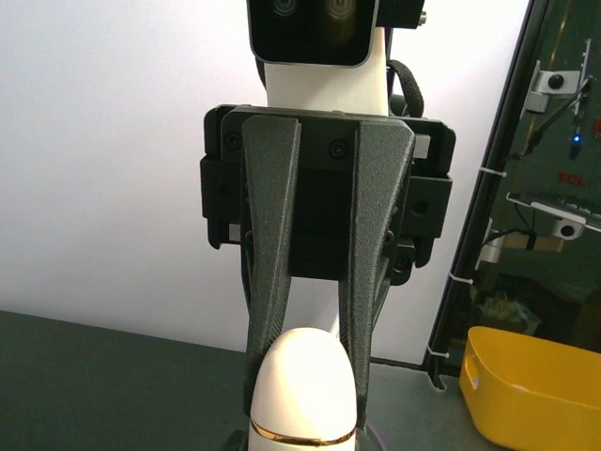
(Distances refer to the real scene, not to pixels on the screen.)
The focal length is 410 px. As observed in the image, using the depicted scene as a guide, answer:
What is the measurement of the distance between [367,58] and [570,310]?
3.286 metres

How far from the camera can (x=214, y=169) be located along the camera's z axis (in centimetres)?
16.8

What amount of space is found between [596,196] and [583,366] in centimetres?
220.1

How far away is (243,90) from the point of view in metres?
0.683

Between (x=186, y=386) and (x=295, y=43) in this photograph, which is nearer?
(x=295, y=43)

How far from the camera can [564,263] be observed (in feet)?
8.866

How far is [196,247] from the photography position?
755mm

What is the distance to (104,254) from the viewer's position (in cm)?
75.7

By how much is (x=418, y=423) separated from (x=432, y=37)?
2.083 feet

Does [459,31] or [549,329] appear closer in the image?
[459,31]

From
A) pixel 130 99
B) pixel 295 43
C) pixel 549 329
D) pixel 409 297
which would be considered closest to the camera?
pixel 295 43

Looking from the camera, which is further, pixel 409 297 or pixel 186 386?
pixel 409 297

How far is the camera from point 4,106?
698 millimetres

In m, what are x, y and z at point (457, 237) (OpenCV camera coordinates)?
(0.293, 0.022, 0.761)

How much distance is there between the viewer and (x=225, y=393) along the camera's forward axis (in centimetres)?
65.1

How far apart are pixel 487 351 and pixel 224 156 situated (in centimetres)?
77.9

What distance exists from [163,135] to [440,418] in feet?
2.226

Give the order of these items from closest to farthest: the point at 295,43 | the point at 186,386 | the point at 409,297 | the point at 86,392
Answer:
the point at 295,43
the point at 86,392
the point at 186,386
the point at 409,297

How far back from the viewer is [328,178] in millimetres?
156

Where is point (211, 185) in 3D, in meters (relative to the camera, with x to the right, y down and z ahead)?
(-0.037, -0.017, 0.172)

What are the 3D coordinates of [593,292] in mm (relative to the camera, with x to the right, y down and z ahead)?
(1987, 456, 2748)

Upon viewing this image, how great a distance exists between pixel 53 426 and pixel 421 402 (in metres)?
0.574

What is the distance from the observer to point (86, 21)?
2.180ft
